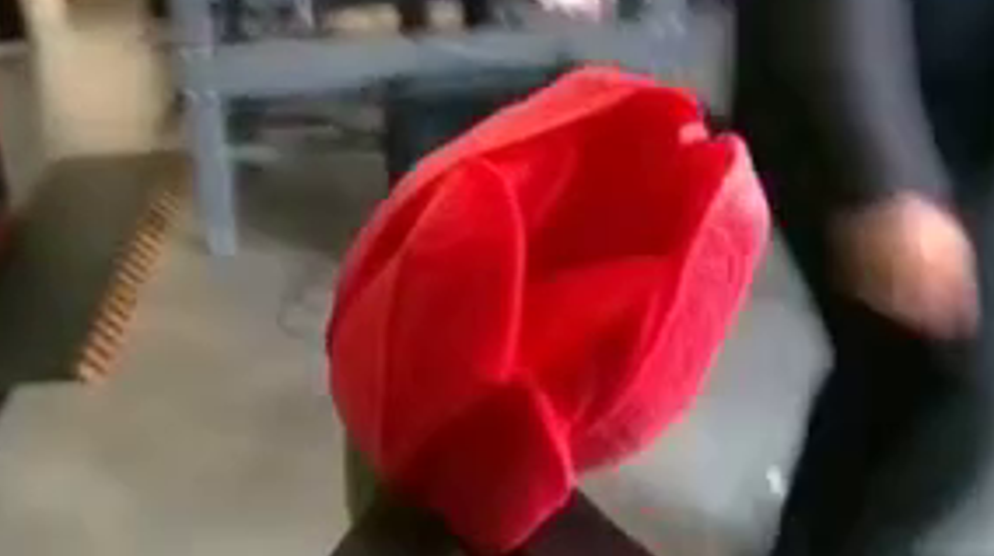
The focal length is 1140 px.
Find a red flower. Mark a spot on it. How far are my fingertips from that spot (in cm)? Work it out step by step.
Where the fingertips would meet: at (476, 505), depth ≈ 11.0 cm
Red flower: at (551, 264), depth ≈ 9.2 cm
Ahead = object depth - fingertip depth = 9.2 - 11.0 = -1.8 cm
Right of the fingertips ≈ 0.4 cm
Down from the fingertips ≈ -2.3 cm
Distance = sqrt(ahead^2 + right^2 + down^2) = sqrt((-1.8)^2 + 0.4^2 + (-2.3)^2) = 2.9 cm
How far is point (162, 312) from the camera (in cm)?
273.8
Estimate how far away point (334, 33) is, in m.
2.868
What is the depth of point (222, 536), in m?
1.973
